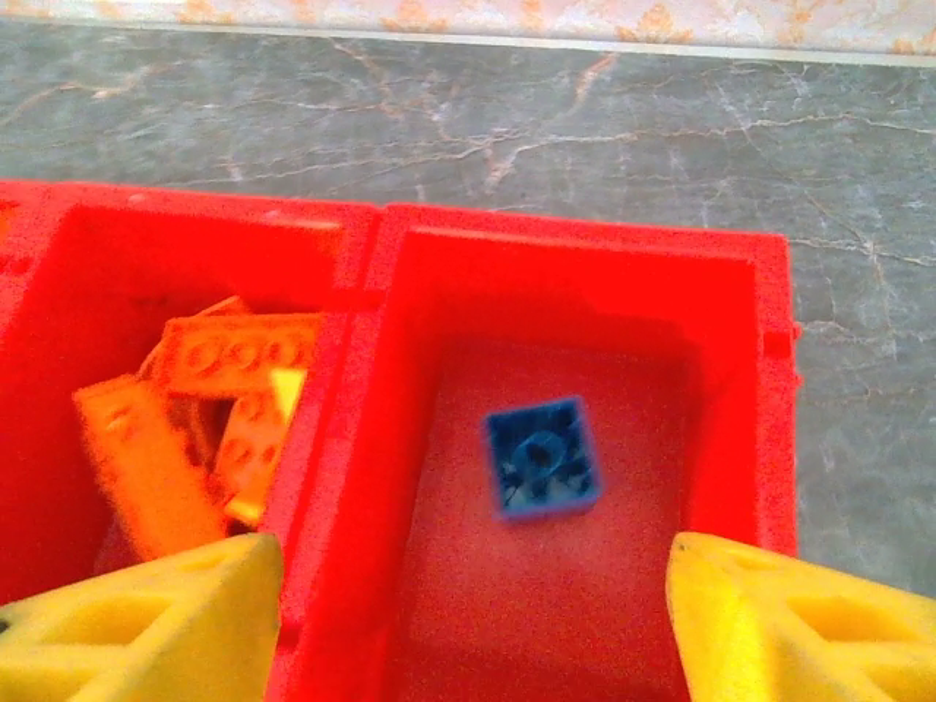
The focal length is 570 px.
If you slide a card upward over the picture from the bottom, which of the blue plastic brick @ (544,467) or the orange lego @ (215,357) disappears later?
the orange lego

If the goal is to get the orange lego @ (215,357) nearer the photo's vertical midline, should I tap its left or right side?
left

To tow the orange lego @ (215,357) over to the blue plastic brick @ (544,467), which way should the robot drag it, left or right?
right

